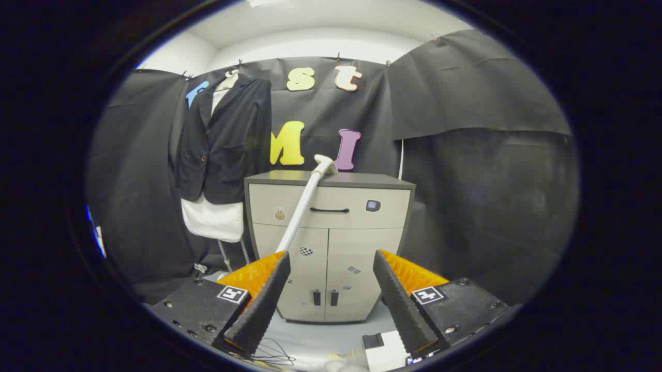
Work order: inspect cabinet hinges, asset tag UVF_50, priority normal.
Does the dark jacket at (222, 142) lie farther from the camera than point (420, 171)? no
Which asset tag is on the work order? The asset tag is UVF_50.
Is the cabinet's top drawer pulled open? No, the top drawer is shut.
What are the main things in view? Cabinet, dark jacket, colourful letters, white pole, black curtains, gripper jaws
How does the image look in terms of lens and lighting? Fisheye view, brightly lit, black corners
